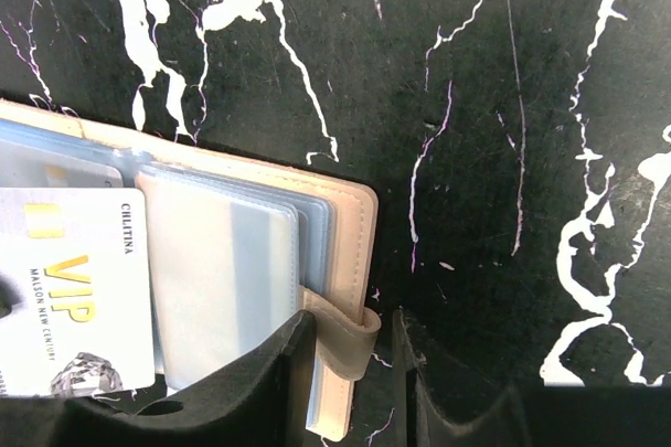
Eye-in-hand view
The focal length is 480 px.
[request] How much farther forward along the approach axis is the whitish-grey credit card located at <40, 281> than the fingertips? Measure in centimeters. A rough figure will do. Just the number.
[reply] 1
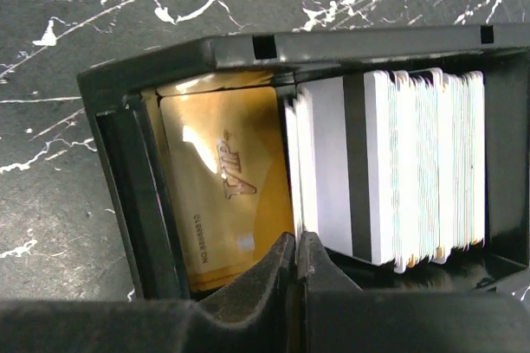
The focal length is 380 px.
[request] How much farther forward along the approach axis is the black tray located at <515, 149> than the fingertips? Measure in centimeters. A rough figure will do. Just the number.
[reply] 4
